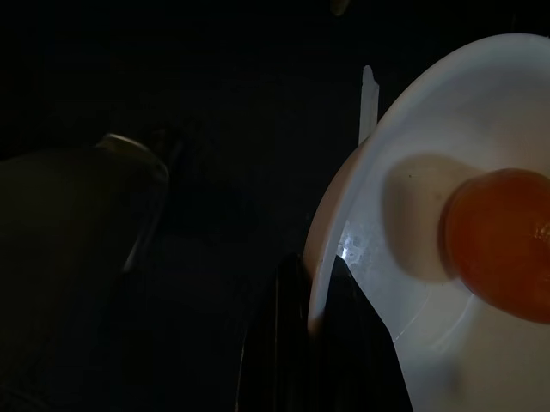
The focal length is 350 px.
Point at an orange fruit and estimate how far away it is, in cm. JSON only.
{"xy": [498, 245], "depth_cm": 11.3}
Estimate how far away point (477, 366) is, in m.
0.148
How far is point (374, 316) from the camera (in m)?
0.075
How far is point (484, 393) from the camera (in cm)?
14.5
